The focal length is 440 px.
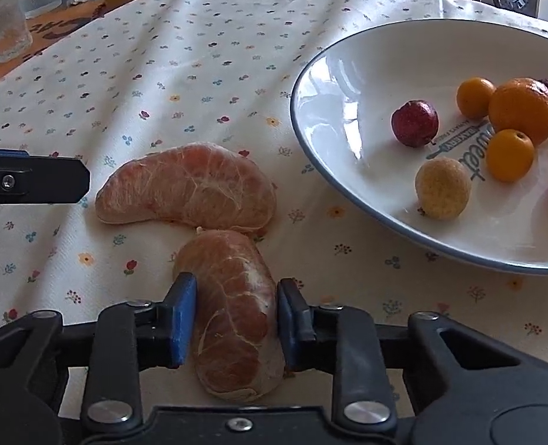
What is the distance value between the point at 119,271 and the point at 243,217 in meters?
0.063

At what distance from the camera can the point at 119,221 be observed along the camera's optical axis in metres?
0.213

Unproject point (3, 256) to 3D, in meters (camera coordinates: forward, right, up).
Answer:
(0.208, -0.147, -0.022)

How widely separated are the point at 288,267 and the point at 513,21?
34.3cm

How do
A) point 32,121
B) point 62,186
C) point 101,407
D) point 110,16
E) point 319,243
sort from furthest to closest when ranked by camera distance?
point 110,16 → point 32,121 → point 319,243 → point 62,186 → point 101,407

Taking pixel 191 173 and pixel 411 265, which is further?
pixel 191 173

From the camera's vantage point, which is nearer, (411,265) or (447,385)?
(447,385)

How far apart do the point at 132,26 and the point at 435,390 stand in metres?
0.456

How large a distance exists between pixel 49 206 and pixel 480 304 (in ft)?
0.749

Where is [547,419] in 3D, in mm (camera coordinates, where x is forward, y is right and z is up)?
(52, 41, -31)

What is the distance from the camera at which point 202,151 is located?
0.698 ft

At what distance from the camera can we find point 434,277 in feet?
0.566

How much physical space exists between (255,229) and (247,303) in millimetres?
82

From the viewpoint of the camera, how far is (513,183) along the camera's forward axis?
19.7 centimetres

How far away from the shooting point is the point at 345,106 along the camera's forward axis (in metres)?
0.234

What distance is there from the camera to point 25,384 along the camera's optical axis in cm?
5.9

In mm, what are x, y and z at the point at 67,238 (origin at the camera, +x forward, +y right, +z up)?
(201, -102, -10)

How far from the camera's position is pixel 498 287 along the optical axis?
0.165m

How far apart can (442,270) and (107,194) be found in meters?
0.164

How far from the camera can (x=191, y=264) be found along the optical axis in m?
0.137

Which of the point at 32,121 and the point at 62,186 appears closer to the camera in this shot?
the point at 62,186

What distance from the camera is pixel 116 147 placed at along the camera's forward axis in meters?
0.250

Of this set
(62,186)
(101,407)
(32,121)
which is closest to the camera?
(101,407)
